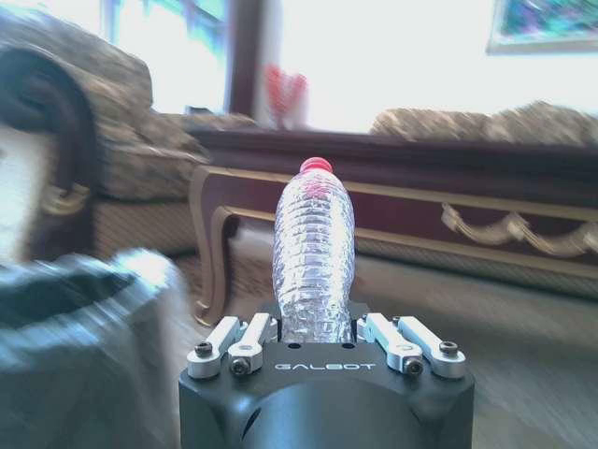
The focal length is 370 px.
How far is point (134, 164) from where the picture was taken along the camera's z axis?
1183mm

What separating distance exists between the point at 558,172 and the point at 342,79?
256.4 centimetres

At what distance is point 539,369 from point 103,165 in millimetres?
1342

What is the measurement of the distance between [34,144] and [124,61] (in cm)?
104.7

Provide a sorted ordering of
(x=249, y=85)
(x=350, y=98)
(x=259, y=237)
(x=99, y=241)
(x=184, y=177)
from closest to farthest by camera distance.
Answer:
(x=99, y=241) → (x=184, y=177) → (x=259, y=237) → (x=350, y=98) → (x=249, y=85)

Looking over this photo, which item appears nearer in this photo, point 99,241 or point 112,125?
point 99,241

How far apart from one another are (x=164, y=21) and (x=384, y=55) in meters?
1.922

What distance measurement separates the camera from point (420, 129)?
2.321m

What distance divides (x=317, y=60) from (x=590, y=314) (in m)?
2.511

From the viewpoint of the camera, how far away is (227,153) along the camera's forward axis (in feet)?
2.847

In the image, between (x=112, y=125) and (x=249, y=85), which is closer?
(x=112, y=125)

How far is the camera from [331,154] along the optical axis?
742 millimetres

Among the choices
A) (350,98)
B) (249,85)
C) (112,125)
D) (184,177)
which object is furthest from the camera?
(249,85)

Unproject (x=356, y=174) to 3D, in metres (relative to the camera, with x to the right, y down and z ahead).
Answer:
(0.125, -0.105, 0.737)

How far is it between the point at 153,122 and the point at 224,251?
1232mm

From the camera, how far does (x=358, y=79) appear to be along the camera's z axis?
2.845 meters

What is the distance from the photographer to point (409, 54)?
2660mm

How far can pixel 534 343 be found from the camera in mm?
1076

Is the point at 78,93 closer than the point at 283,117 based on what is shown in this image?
Yes

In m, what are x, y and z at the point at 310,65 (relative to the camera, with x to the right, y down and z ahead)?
(0.135, -1.328, 3.011)

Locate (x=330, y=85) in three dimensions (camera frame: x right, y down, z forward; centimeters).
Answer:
(29.1, -114.2, 295.2)

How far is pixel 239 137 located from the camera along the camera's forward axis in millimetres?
821

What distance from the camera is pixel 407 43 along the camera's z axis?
2661mm
